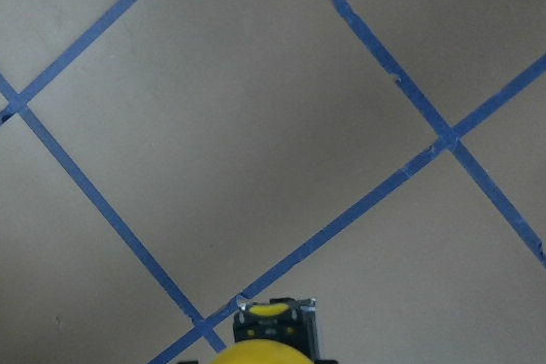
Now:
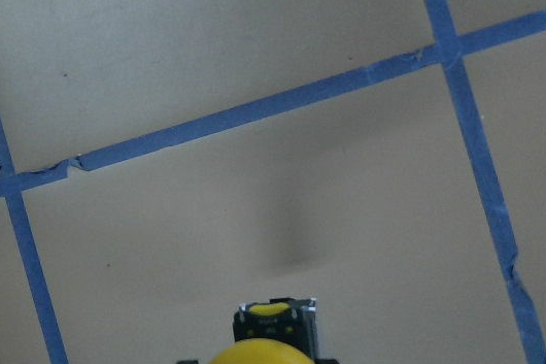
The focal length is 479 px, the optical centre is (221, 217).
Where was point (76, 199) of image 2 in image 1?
hidden
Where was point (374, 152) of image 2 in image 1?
[428, 217]
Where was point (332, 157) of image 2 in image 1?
[403, 230]
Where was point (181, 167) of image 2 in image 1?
[310, 273]
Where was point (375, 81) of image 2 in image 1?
[411, 174]
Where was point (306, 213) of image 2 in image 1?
[402, 270]
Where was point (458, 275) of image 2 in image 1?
[512, 270]
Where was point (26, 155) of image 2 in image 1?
[204, 304]
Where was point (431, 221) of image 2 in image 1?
[481, 244]
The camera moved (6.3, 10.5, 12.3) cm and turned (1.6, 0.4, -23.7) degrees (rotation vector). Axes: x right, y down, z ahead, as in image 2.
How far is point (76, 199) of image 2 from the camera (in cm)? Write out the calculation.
Same point in image 1: hidden, so can't triangulate
Estimated depth ≈ 26.5 cm
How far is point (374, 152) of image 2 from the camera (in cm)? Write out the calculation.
Same point in image 1: (428, 217)
Lens distortion: small
With the camera's turn undone = (428, 217) rotated by (-1.6, -0.4, 23.7) degrees = (405, 313)
Disparity in y = 313 - 152 = 161 px
Pixels from centre = 313 - 217 = 96 px
Depth = (focal length × move down - pixels from centre × move ahead) / disparity = (479 × 10.5 - 96 × 12.3) / 161 = (5029.5 - 1180.8) / 161 = 3848.7 / 161 = 23.9 cm
